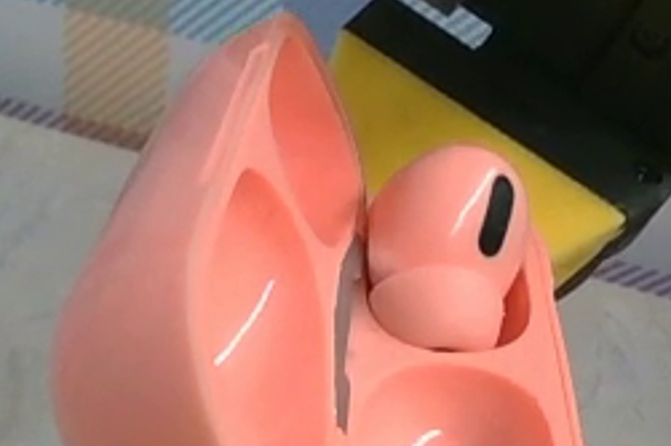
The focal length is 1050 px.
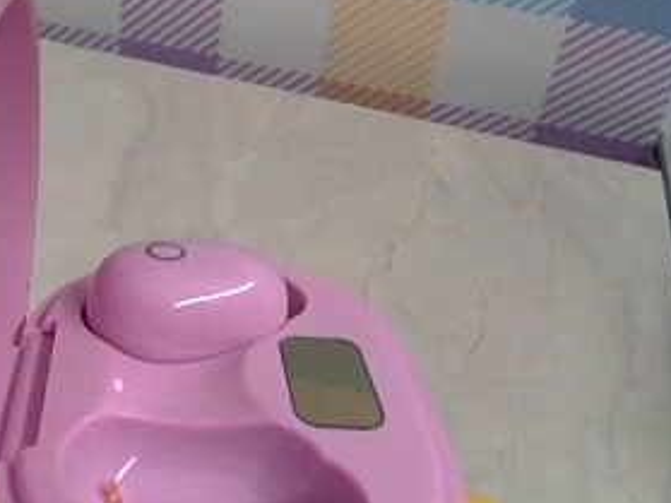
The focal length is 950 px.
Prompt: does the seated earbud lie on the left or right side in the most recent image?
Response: Left.

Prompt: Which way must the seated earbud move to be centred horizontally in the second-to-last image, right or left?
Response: Left.

